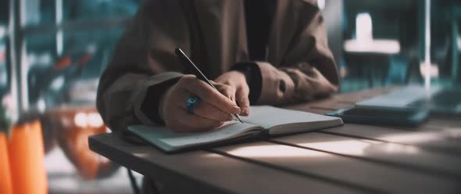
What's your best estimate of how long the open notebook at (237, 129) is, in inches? 10.7in
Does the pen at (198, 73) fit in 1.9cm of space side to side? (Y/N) Y
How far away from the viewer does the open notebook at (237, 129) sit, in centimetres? 72.6cm
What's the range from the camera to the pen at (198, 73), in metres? 0.733m
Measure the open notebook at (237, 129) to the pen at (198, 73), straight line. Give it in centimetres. 8.8cm
